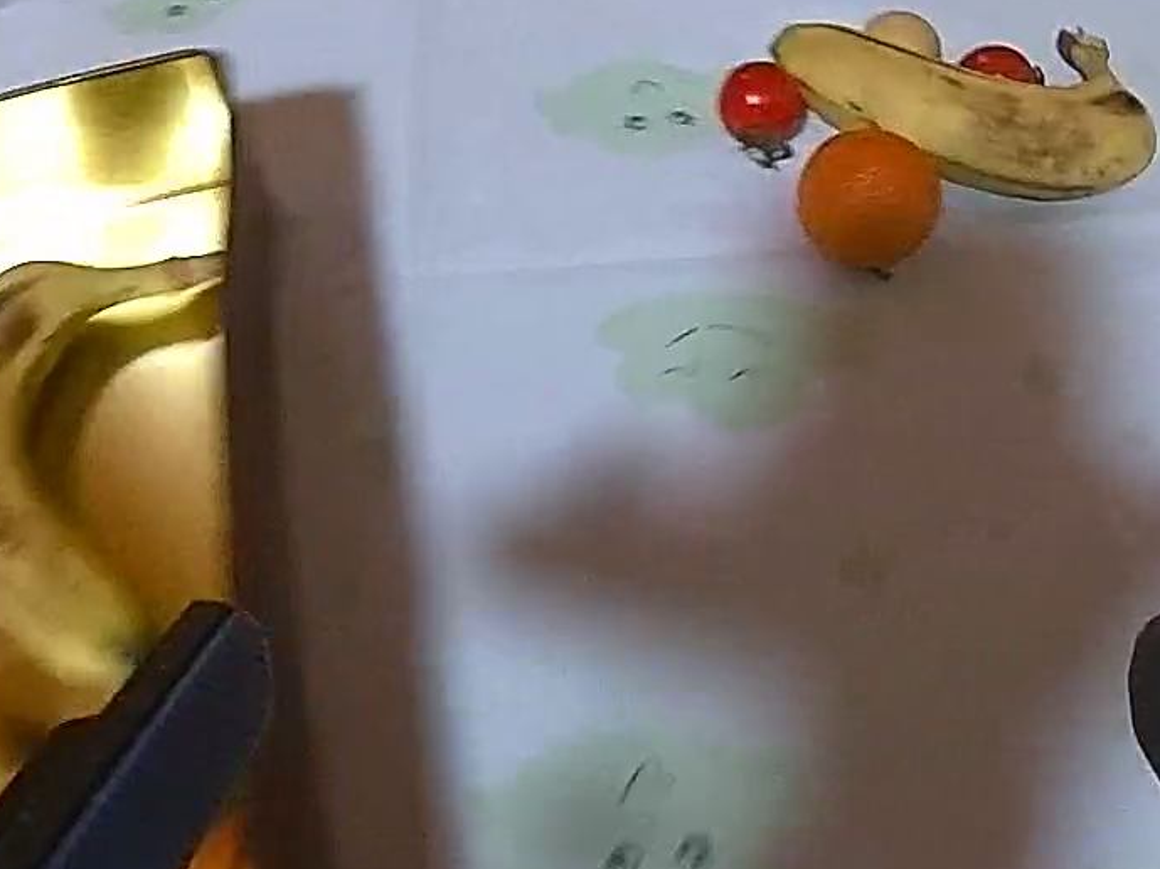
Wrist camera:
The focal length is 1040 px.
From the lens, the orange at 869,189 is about 10.7 inches away.
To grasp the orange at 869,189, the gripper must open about 1.5 inches.
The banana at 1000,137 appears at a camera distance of 11.6 inches.
